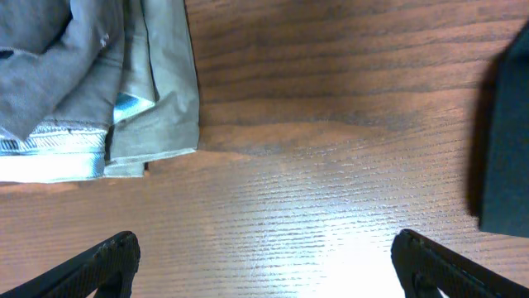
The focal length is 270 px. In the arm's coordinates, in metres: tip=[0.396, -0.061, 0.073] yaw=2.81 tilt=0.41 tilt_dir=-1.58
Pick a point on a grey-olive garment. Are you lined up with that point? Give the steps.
Grey-olive garment: at (157, 136)
Going straight down, the gripper lands at: (282, 191)
Error right in the picture ≈ -0.077 m
Error up in the picture ≈ 0.035 m
Picture right, in the arm's axes = (cos(yaw), sin(yaw)) = (cos(2.81), sin(2.81)) = (-0.946, 0.326)
Picture up, in the arm's axes = (-sin(yaw), cos(yaw)) = (-0.326, -0.946)
Move = error right × picture right + error up × picture up = -0.077 × (-0.946, 0.326) + 0.035 × (-0.326, -0.946) = (0.061, -0.058) m
Target = tip + move = (0.396, -0.061) + (0.061, -0.058) = (0.457, -0.119) m
Length of the move = √(0.061² + (-0.058)²) = 0.084 m
Lined up (within 0.02 m)? 0.084 ≥ 0.02, so no
